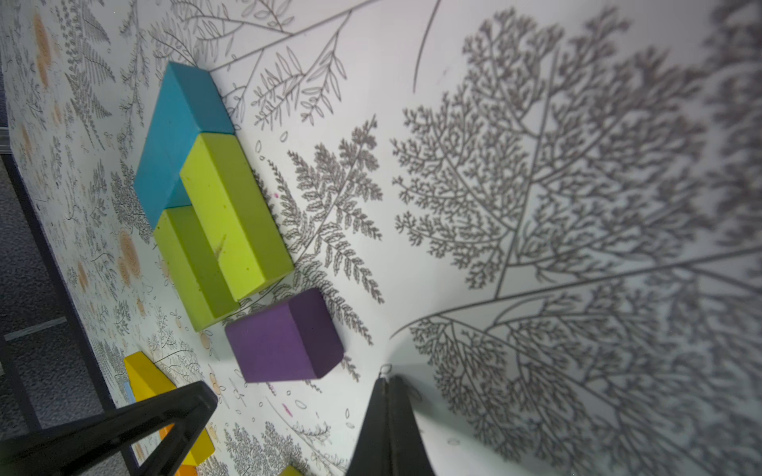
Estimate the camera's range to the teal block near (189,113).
The teal block near (189,113) is at a depth of 10.3 cm.
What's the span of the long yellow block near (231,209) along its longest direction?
Judging from the image, the long yellow block near (231,209) is about 6.0 cm long.
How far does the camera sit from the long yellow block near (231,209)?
The camera sees the long yellow block near (231,209) at a depth of 10.1 cm.
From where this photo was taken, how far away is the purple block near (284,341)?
The camera sees the purple block near (284,341) at a depth of 10.1 cm.
